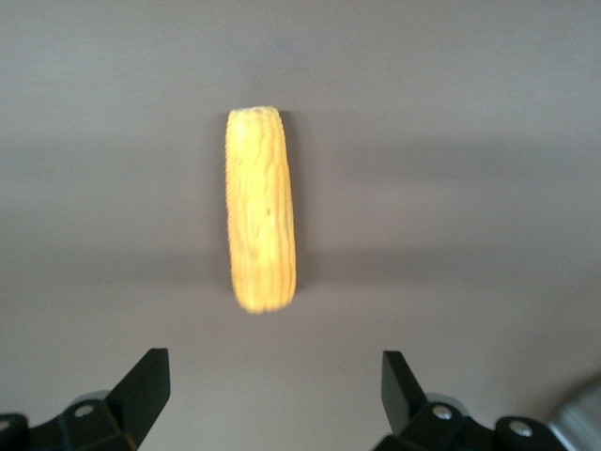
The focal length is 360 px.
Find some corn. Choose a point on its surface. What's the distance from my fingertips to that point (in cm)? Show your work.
Where the fingertips would meet: at (278, 359), depth ≈ 16.4 cm
Corn: at (257, 173), depth ≈ 25.0 cm
Forward = object depth - fingertip depth = 25.0 - 16.4 = 8.6 cm
Right of the fingertips ≈ -2.0 cm
Down from the fingertips ≈ -9.7 cm
Total distance = √(forward² + right² + down²) = √(8.6² + (-2.0)² + (-9.7)²) = 13.1 cm
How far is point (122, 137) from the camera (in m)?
0.285
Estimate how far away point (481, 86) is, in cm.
27.4
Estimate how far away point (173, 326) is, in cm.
33.6
